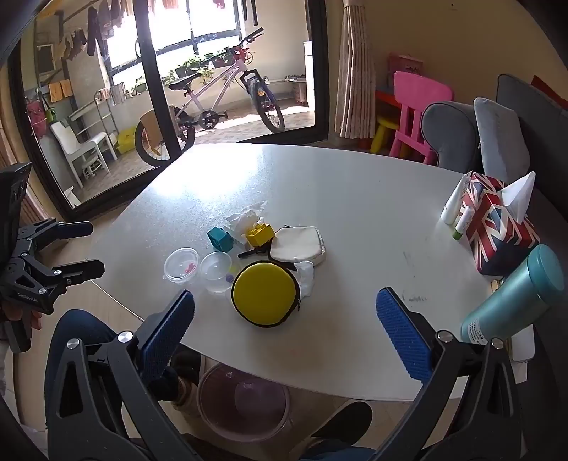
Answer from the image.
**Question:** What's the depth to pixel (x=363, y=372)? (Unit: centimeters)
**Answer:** 19.5cm.

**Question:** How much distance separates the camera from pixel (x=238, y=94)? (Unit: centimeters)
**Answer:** 235.2cm.

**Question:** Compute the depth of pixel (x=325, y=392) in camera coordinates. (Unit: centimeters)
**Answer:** 18.6cm.

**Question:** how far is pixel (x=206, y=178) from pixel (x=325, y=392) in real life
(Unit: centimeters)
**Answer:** 49.4cm.

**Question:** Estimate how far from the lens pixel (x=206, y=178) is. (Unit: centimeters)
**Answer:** 50.1cm.

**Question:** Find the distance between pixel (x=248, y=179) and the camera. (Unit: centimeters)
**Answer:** 47.6cm.

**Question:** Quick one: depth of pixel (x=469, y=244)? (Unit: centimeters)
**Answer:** 29.3cm.

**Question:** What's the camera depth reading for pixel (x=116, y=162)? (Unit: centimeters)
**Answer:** 197.0cm.

